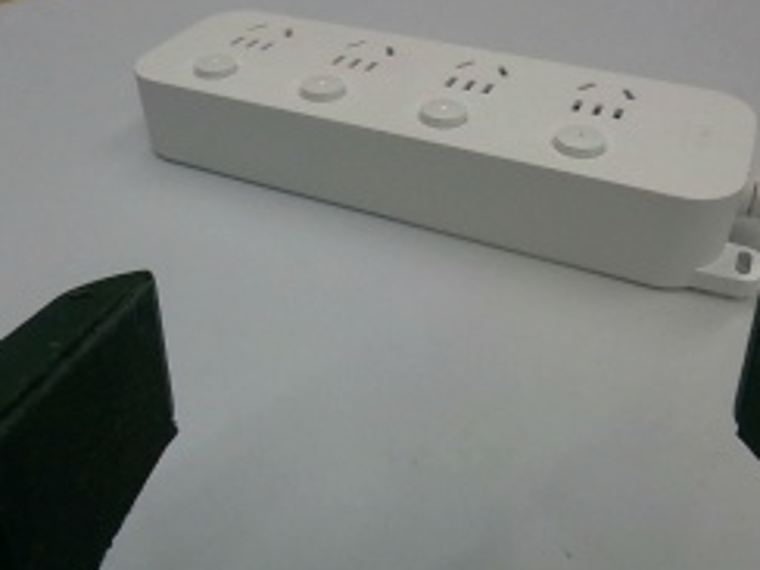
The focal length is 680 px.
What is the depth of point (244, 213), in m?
0.226
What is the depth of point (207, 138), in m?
0.233
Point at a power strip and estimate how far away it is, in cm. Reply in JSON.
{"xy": [568, 163], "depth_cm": 18.8}
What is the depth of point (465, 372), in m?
0.175
